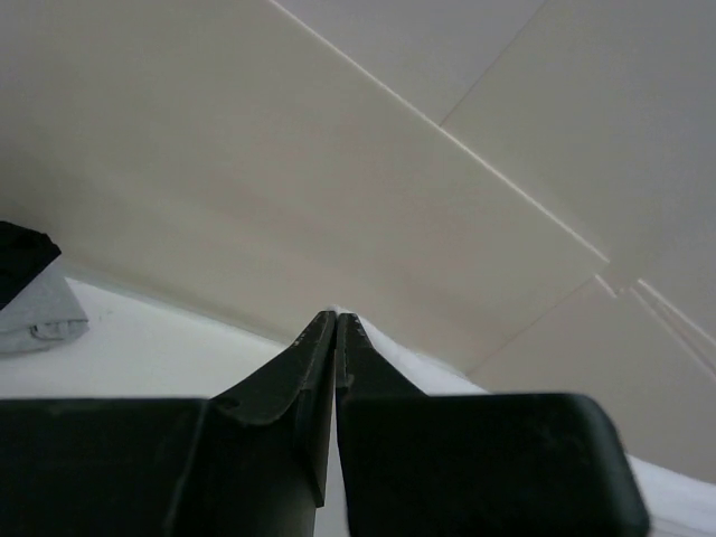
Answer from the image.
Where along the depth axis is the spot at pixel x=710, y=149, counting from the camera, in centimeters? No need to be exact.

77 cm

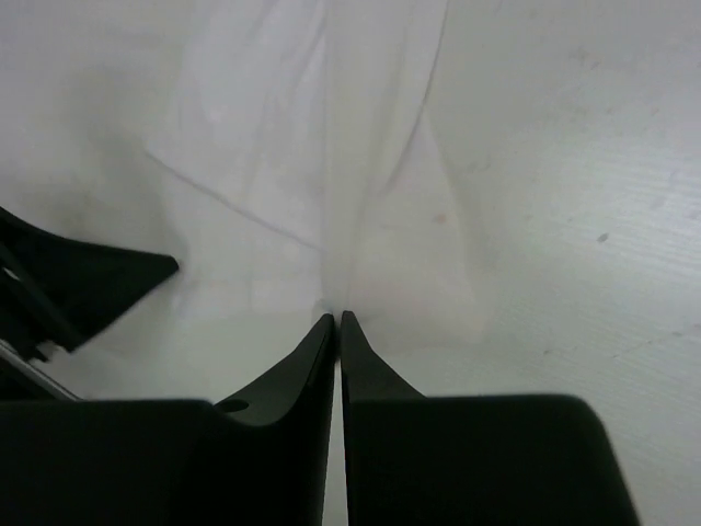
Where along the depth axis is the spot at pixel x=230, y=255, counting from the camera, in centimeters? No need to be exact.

29 cm

